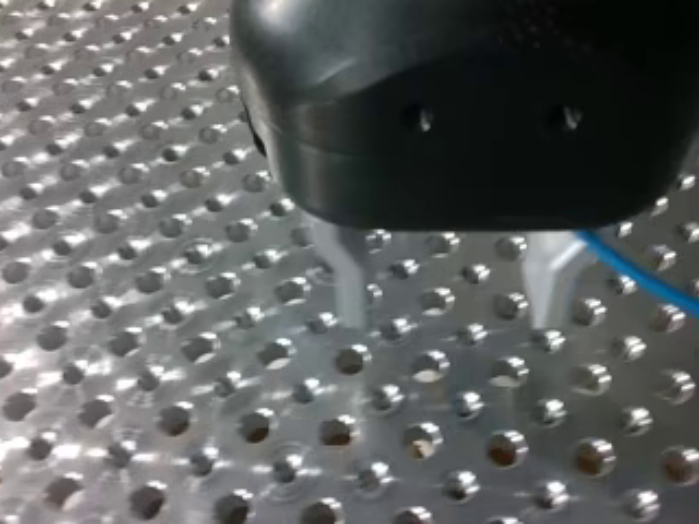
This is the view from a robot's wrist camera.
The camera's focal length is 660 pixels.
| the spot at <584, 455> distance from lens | 15.1 cm |
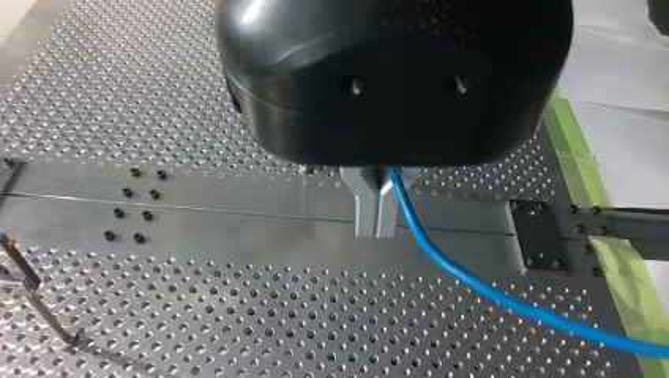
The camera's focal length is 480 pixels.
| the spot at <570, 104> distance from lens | 72.1 cm |
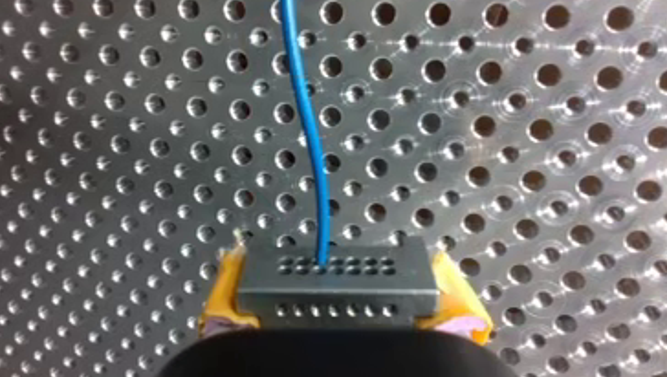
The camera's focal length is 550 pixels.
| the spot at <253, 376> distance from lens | 7.6 cm |
